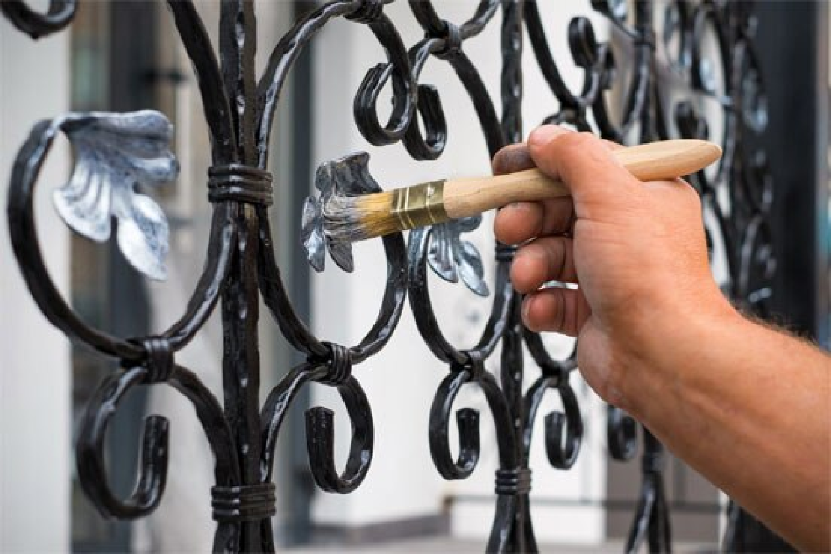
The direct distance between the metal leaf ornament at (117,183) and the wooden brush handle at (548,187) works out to 0.27 m.
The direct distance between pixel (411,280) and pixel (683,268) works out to 0.20 m.
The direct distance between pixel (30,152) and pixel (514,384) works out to 0.50 m.
